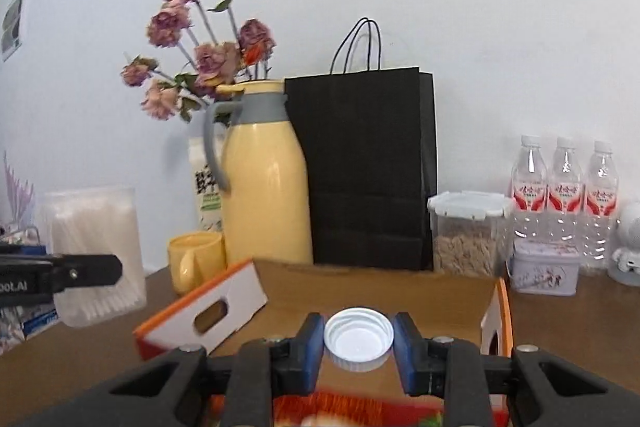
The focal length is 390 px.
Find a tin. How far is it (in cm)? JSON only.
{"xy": [545, 274], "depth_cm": 52.4}
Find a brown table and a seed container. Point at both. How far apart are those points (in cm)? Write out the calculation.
Brown table: pixel (592, 340), depth ≈ 40.2 cm
Seed container: pixel (465, 233), depth ≈ 55.9 cm
Gap across the image ≈ 18.5 cm
Depth gap = 55.9 - 40.2 = 15.7 cm
Distance = √(gap across the image² + depth gap²) = √(18.5² + 15.7²) = 24.3 cm
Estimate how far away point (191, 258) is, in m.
0.530
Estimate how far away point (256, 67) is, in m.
0.593
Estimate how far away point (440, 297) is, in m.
0.451
